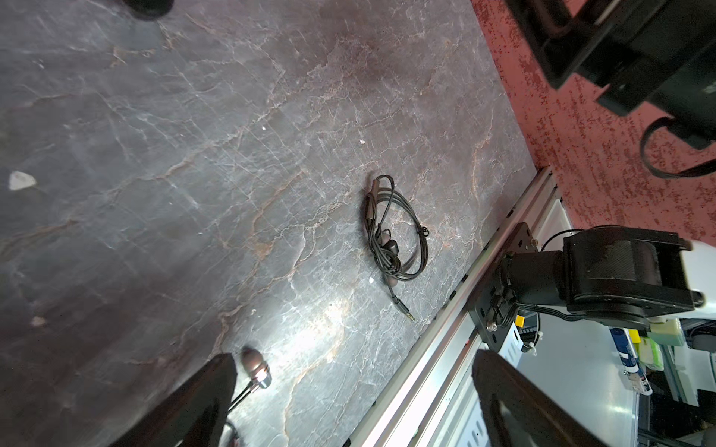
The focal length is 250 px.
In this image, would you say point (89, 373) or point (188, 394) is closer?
point (188, 394)

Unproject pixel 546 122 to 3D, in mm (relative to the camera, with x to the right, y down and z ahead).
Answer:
(383, -185, 503)

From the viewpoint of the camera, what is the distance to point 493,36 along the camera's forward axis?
499 mm

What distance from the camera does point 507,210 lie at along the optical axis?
1.306 ft

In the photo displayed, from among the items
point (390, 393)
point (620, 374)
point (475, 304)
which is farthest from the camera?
point (620, 374)

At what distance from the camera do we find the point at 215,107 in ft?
0.58

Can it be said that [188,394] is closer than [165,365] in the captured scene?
Yes

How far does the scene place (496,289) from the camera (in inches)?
12.61

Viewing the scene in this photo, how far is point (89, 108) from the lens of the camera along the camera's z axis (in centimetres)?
13.9

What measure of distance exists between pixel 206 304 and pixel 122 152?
0.315ft

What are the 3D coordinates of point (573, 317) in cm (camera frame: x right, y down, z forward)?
(22.6, 9.4, 26.0)

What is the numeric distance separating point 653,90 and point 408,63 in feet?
0.85

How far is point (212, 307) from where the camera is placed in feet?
0.51

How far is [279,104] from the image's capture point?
0.20m

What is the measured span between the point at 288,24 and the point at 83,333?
24.9 cm

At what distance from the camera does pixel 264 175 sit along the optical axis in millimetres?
189

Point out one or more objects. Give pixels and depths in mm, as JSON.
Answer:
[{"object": "earbud", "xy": [254, 368], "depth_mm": 163}]

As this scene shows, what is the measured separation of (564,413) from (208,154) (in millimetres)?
205
